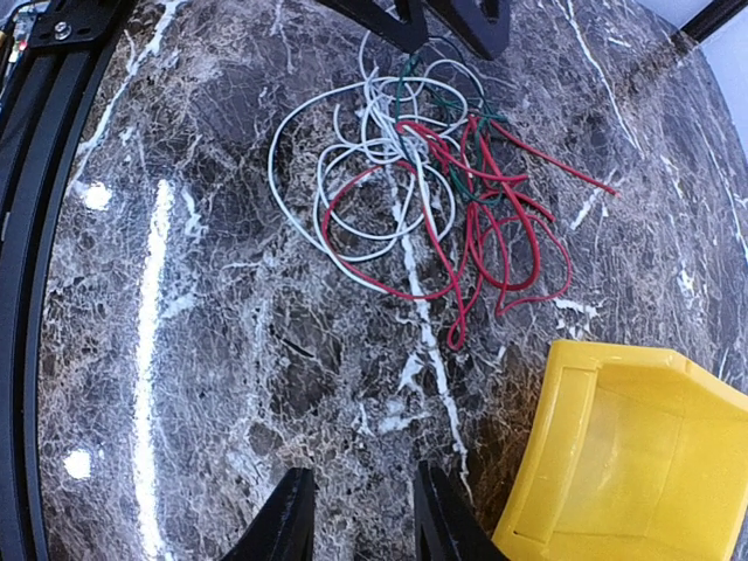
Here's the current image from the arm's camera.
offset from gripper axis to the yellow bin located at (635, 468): Right 19 cm / down 13 cm
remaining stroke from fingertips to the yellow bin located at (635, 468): 8 cm
